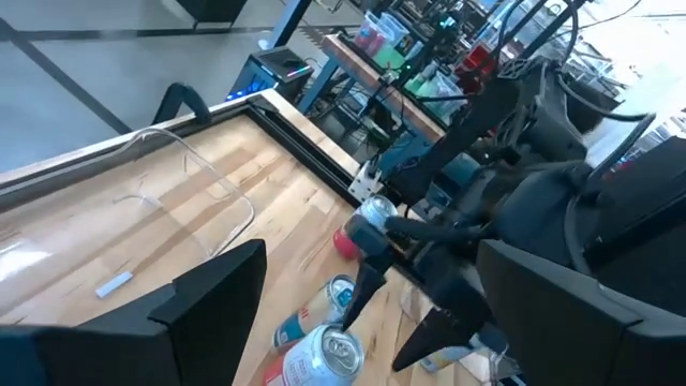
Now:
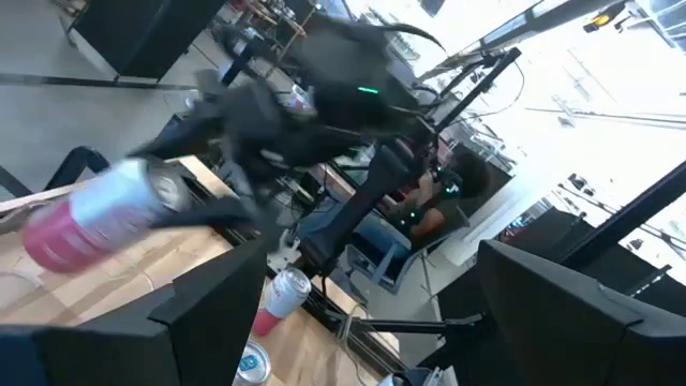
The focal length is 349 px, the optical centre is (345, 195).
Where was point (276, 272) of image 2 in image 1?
[359, 201]
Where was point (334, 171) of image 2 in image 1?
[412, 103]
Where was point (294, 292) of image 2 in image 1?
[380, 217]
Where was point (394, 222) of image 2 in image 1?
[478, 156]
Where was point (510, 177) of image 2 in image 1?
[618, 103]
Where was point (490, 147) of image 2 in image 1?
[592, 69]
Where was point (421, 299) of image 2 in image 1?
hidden
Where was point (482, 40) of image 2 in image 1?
out of view
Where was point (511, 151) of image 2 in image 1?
[620, 73]
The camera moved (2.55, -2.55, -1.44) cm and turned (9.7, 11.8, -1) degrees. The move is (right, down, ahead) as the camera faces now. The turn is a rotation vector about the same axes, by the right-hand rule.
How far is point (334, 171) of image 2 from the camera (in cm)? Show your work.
In image 1: (412, 103)
Lens distortion: small
Without the rotation = (412, 103) rotated by (-9.7, -11.8, 1) degrees = (339, 166)
Shift in x = 339 - 334 = 5 px, too small to triangulate
Estimated depth ≈ 182.4 cm
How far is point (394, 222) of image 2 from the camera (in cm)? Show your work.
In image 1: (478, 156)
Lens distortion: small
Without the rotation = (478, 156) rotated by (-9.7, -11.8, 1) degrees = (400, 218)
Shift in x = 400 - 394 = 6 px, too small to triangulate
Estimated depth ≈ 205.9 cm
